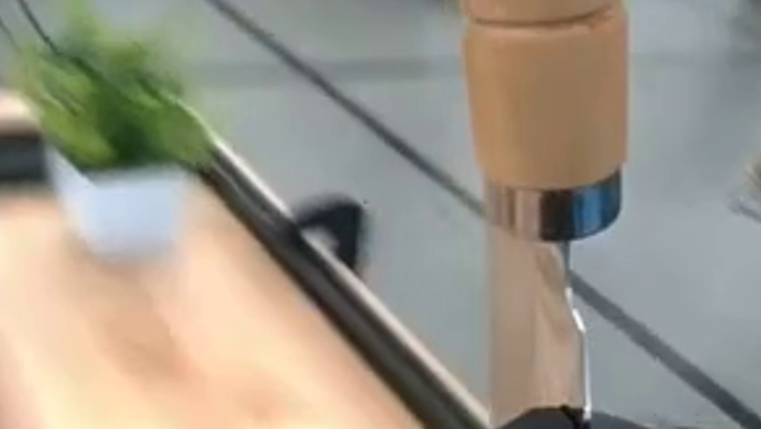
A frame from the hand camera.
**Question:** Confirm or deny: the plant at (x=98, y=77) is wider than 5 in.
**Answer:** no

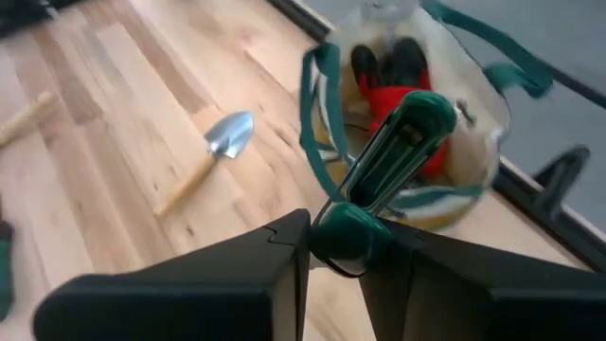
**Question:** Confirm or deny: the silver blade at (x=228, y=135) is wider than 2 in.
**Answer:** yes

